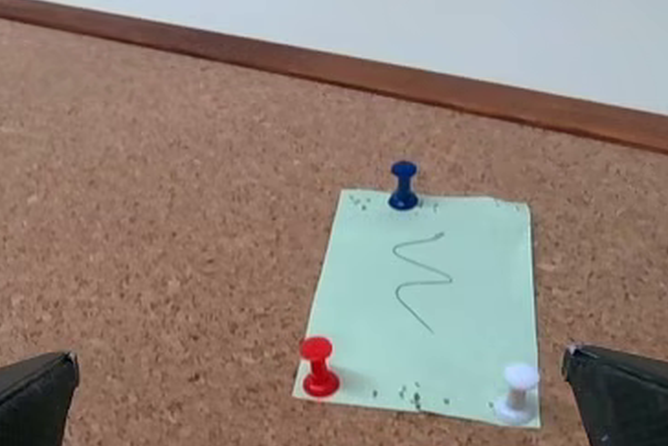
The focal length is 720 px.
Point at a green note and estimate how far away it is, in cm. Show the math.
Pixel: (430, 298)
Edge pixels: (312, 300), (536, 313)
Apparent size = √((536 - 312)² + (313 - 300)²) = 224 px
Physical size ≈ 5.1 cm
Distance = focal length × physical size / apparent size = 720 × 5.1 / 224 = 16.4 cm
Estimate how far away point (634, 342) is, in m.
0.157
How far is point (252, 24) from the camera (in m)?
0.308
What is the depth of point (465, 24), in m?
0.291
